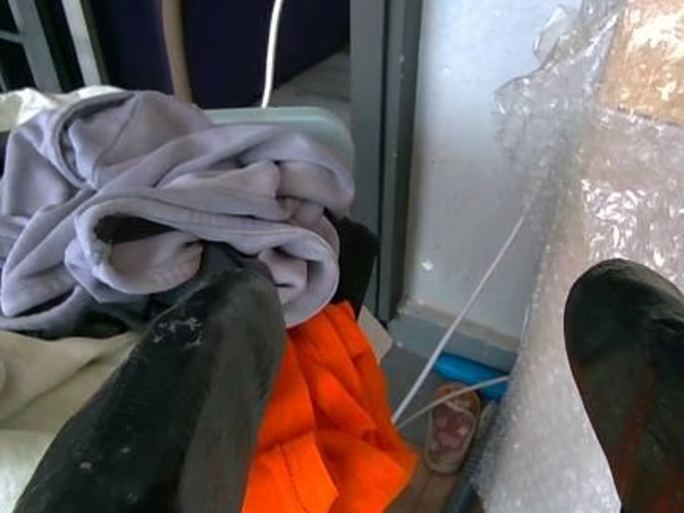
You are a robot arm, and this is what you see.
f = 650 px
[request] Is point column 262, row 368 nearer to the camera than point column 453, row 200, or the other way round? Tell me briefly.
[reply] Closer: point column 262, row 368
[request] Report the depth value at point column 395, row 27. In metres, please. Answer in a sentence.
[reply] Its depth is about 0.860 metres.
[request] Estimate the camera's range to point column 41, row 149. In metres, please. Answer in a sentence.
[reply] I'd say 0.371 metres.
